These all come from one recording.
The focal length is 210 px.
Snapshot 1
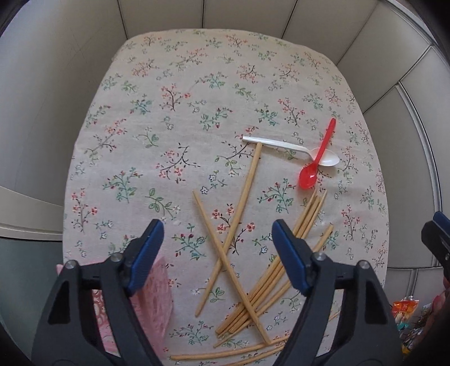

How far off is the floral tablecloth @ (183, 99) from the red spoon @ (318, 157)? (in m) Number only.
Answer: 0.215
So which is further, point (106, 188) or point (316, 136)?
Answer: point (316, 136)
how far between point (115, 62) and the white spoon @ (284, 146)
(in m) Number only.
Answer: 0.358
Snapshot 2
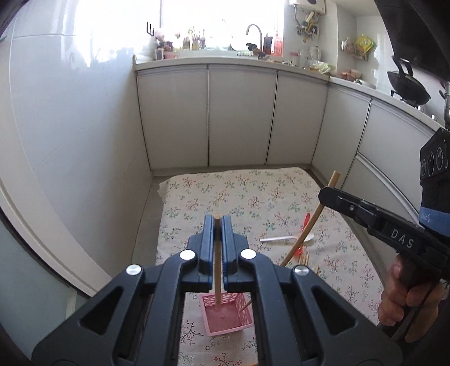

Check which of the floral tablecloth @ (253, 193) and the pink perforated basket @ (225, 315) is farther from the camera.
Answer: floral tablecloth
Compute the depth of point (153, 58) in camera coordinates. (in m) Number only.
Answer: 0.932
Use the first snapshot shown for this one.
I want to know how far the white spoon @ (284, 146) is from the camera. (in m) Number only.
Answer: 0.219
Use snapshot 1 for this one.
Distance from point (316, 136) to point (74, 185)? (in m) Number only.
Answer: 0.372
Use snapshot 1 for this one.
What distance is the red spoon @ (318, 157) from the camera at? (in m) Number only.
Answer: 0.217
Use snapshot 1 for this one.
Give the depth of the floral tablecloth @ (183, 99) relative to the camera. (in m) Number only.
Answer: 0.236
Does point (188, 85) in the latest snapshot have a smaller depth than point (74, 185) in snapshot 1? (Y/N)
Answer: N
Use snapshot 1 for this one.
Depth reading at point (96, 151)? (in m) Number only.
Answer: 0.199
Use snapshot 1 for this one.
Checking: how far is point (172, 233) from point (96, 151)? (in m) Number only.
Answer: 0.156
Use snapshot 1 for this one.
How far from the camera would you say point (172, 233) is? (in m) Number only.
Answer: 0.180
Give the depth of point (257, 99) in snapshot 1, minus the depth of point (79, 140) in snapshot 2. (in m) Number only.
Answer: -0.114
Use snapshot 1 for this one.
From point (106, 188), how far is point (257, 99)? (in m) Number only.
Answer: 0.251
